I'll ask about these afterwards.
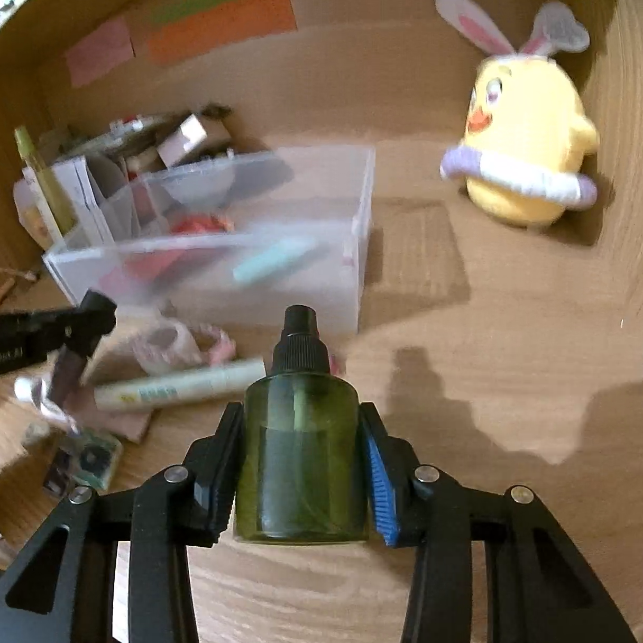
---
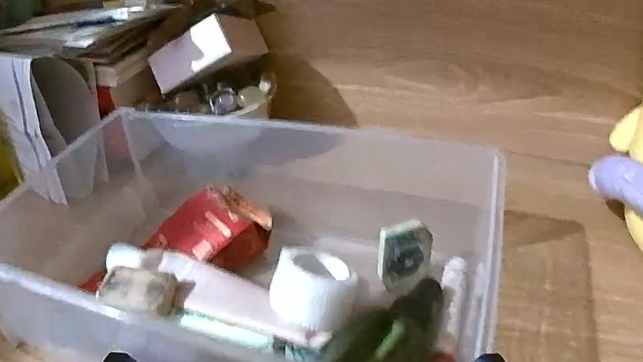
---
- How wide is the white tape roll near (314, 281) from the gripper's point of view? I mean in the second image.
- 4 cm
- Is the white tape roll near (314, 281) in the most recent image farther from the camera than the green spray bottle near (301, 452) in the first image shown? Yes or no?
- yes
